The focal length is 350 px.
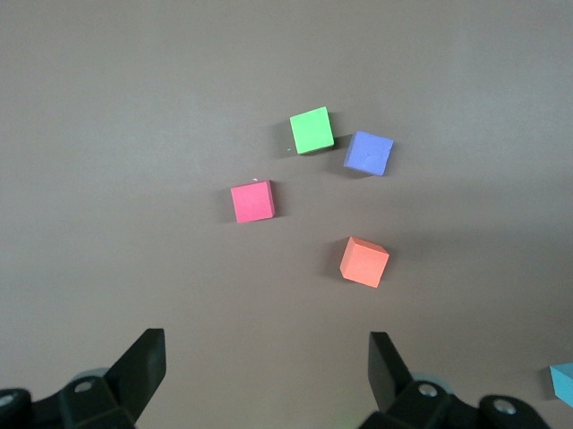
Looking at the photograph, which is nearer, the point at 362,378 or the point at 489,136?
the point at 489,136

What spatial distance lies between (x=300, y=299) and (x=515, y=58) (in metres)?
0.558

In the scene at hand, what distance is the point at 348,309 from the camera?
652 millimetres

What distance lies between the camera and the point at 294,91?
0.597 metres

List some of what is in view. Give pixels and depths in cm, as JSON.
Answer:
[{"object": "orange block", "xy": [365, 262], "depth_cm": 57.6}]

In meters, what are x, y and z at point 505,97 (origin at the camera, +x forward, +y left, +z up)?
(0.585, -0.368, 0.206)

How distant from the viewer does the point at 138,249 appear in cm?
65.1

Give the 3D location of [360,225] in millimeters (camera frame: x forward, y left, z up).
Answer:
(629, -128, -13)

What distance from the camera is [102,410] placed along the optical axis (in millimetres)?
91

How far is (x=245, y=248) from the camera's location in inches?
25.30

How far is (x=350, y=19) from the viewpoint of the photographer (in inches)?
22.71

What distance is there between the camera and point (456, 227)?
621mm

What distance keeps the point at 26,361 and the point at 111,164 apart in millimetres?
443

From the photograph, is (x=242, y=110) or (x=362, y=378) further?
(x=362, y=378)

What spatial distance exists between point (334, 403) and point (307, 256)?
0.305m

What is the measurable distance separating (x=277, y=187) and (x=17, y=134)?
0.483 metres

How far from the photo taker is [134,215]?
2.104ft
